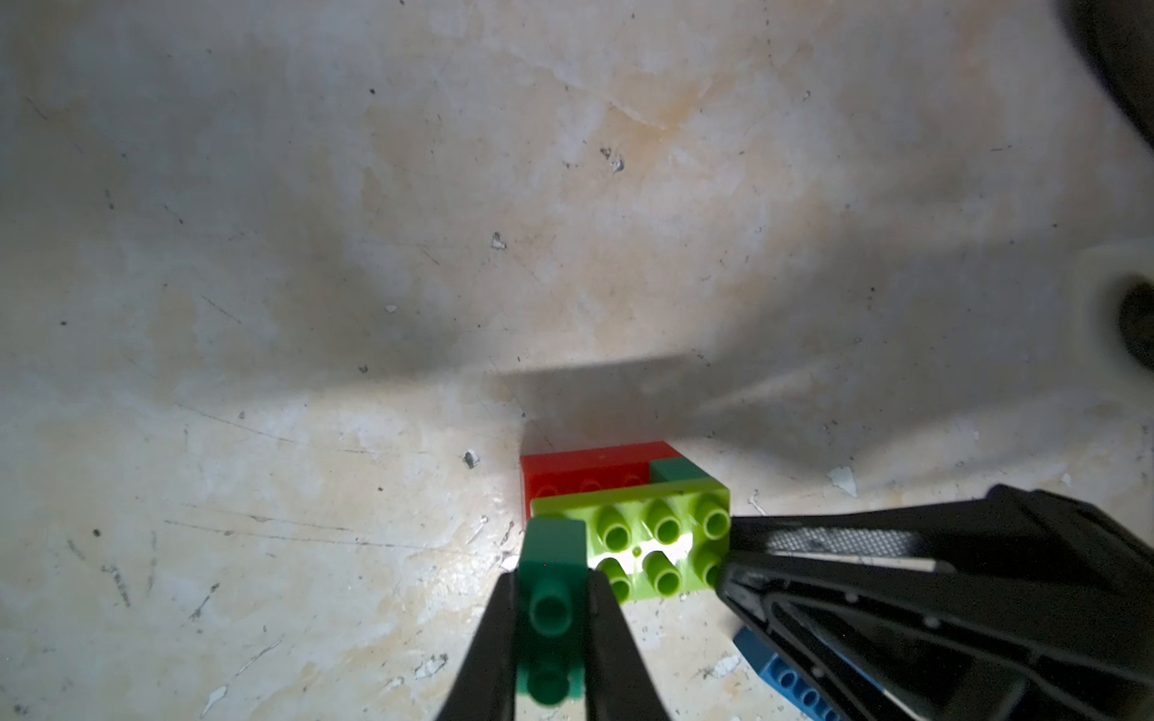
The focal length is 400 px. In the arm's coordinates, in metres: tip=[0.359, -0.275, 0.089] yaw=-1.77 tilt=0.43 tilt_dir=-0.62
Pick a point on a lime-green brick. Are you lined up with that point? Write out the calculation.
Lime-green brick: pixel (638, 550)
Spot straight below the gripper: (525, 478)
Offset right in the picture ≈ 0.029 m
Offset up in the picture ≈ -0.005 m
Picture right, in the arm's axes = (cos(yaw), sin(yaw)) = (cos(-1.77), sin(-1.77)) = (-0.198, -0.980)
Picture up, in the arm's axes = (-sin(yaw), cos(yaw)) = (0.980, -0.198)
Move = offset right · picture right + offset up · picture up = 0.029 · (-0.198, -0.980) + (-0.005) · (0.980, -0.198) = (-0.011, -0.027) m
Goal = tip + move = (0.359, -0.275) + (-0.011, -0.027) = (0.348, -0.302) m
Distance to move = √((-0.011)² + (-0.027)²) = 0.029 m
Lined up (within 0.02 m)? 0.029 ≥ 0.02, so no
